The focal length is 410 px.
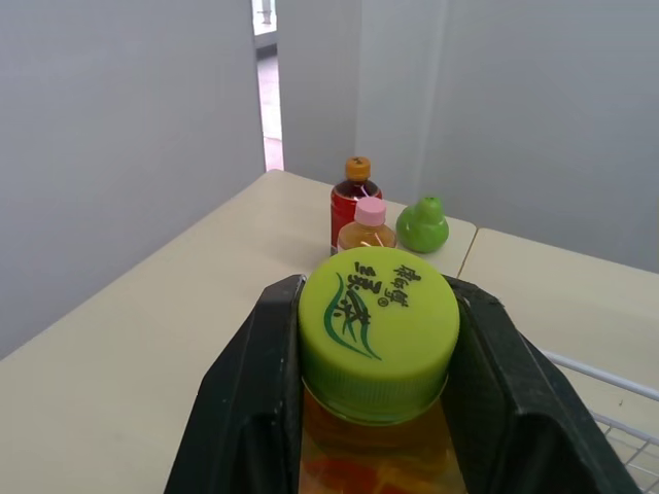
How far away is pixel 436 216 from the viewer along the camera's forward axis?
1.757ft

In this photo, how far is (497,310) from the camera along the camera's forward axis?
0.249ft

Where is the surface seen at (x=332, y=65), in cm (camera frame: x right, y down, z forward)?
(0.2, -35.8, 79.4)

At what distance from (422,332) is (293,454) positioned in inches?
1.16

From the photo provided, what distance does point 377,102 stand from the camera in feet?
2.842

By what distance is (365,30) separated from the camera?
736 mm

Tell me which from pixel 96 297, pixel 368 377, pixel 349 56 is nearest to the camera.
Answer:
pixel 368 377

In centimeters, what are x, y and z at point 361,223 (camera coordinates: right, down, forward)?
(3.0, -2.3, 40.0)

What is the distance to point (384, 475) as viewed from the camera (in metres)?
0.079

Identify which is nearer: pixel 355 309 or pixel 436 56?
pixel 355 309

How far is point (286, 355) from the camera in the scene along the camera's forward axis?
0.065 meters

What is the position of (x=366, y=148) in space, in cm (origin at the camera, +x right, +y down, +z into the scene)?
(7.8, -21.8, 90.0)

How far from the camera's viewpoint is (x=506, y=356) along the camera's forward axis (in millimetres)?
64

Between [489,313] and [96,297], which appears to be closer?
[489,313]

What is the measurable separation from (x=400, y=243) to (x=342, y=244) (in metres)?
0.184

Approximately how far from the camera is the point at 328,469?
0.083m

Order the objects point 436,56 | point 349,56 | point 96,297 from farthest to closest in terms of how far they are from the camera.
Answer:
1. point 436,56
2. point 349,56
3. point 96,297

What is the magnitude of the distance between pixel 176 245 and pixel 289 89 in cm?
45.2

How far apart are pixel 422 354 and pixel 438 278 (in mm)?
18

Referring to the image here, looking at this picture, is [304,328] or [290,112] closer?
[304,328]

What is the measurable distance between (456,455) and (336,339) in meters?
0.032

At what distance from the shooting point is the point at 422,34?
3.085 feet
